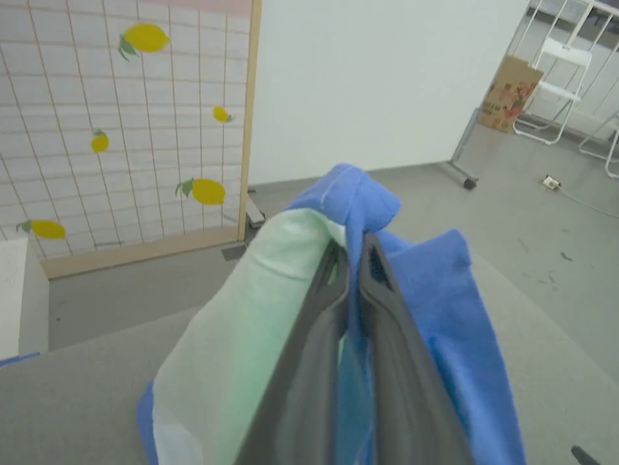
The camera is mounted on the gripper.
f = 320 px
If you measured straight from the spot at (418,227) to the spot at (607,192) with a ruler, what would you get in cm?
174 cm.

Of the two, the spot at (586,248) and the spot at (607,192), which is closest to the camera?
The spot at (586,248).

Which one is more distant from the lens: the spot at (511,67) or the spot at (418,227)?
The spot at (511,67).

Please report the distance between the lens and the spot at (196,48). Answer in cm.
61 cm.

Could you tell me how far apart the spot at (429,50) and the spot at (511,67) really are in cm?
139 cm.

